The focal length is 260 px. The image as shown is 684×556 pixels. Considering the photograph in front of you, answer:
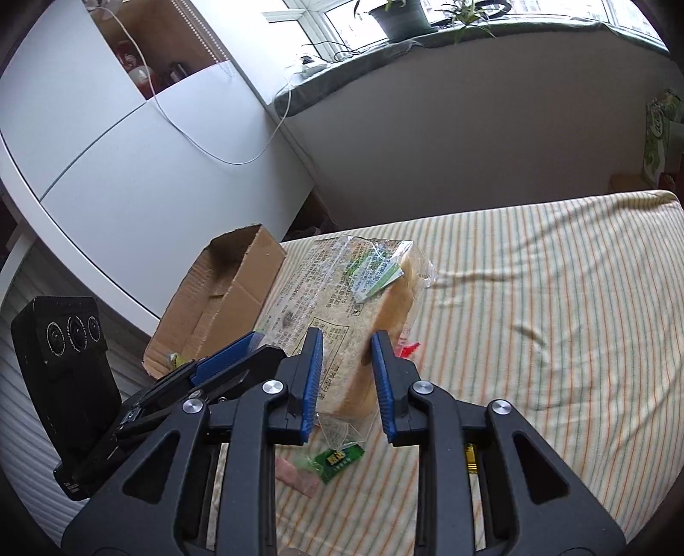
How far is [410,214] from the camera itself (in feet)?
2.697

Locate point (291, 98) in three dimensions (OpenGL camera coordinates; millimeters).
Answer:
(-144, 480, -612)

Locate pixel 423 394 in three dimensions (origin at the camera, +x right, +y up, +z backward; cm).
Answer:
(2.5, -3.8, -7.2)

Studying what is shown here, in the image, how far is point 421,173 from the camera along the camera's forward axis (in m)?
0.686

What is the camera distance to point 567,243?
188 mm

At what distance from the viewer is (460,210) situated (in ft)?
2.406

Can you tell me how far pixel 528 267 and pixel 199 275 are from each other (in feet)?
1.599

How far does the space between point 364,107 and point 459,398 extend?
660mm

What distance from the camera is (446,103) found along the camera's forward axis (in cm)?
50.0

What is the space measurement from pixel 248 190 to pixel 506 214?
1.905ft

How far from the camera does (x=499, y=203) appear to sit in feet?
2.155

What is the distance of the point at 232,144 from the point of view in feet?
1.881

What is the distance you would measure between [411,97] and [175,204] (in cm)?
58.5

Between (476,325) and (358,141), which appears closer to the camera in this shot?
(476,325)

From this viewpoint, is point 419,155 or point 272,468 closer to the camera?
point 272,468

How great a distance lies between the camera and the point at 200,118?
1.589ft

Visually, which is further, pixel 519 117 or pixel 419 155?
pixel 419 155

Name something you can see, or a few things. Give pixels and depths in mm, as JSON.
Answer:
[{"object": "striped bed", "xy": [535, 308], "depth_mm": 177}]
